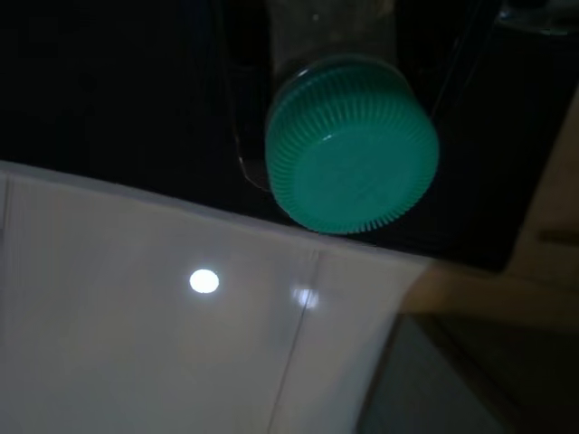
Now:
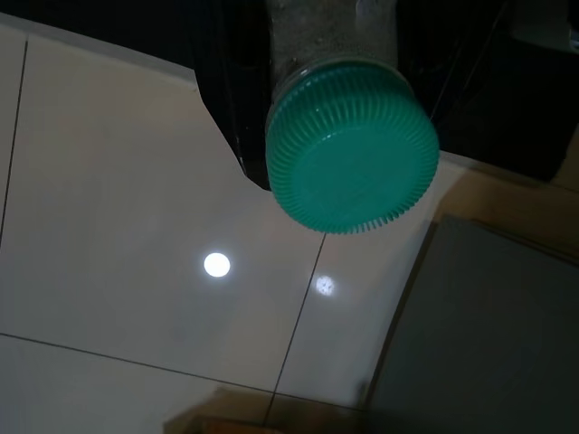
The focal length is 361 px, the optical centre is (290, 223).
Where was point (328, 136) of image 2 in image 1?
on the gripper
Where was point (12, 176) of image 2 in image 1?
out of view
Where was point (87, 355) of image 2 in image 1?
out of view
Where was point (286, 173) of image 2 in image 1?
on the gripper
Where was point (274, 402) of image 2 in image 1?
out of view
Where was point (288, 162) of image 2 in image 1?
on the gripper
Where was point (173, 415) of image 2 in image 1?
out of view
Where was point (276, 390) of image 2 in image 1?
out of view
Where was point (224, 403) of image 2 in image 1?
out of view
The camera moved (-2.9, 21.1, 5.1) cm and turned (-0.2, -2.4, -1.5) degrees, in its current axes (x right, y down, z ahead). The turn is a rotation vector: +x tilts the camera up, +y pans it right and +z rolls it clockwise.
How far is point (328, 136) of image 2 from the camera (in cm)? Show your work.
Match in image 1: it moves with the camera, so can't triangulate
Depth by eye: about 6.0 cm
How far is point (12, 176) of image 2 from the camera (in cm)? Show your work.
Match in image 1: out of view, so can't triangulate
Depth by eye: about 63.2 cm
